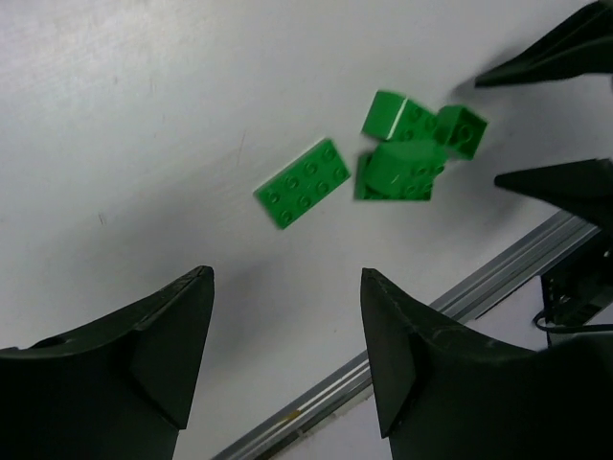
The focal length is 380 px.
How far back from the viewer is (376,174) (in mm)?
253

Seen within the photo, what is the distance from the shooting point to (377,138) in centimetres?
26.9

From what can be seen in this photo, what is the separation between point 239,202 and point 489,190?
22.7 centimetres

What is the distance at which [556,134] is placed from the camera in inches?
13.77

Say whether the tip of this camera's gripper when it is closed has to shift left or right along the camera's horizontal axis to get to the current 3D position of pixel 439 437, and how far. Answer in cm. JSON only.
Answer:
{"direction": "right", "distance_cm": 3.1}

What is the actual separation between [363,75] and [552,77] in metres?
0.114

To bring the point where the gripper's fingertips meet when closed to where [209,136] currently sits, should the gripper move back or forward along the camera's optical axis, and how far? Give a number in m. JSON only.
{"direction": "forward", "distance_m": 0.081}

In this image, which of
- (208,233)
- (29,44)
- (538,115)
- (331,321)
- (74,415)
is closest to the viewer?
(74,415)

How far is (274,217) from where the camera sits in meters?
0.251

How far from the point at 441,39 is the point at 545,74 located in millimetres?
83

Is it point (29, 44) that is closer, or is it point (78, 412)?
point (78, 412)

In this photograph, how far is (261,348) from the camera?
11.20 inches

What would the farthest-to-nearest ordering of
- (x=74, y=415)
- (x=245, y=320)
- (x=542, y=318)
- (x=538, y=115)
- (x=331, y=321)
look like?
1. (x=542, y=318)
2. (x=538, y=115)
3. (x=331, y=321)
4. (x=245, y=320)
5. (x=74, y=415)

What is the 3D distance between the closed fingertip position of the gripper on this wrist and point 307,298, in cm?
14.4

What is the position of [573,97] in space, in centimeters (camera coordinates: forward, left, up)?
(34.5, -25.4, 12.7)

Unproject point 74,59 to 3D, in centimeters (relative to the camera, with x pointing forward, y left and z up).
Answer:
(19.4, 11.8, 9.1)

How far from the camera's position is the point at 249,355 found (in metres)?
0.281

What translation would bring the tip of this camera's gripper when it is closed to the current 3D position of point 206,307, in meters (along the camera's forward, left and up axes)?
(-0.009, 0.029, -0.011)

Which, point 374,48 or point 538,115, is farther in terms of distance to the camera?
point 538,115

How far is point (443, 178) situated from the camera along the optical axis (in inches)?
12.23

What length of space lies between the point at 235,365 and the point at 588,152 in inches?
15.56

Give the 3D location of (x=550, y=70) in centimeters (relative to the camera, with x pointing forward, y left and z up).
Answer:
(22.0, -14.9, 9.7)

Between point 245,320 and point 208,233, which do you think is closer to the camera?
point 208,233

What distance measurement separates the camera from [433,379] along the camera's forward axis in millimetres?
69

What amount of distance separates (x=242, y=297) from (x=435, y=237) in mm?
172

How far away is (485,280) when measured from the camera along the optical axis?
365 mm
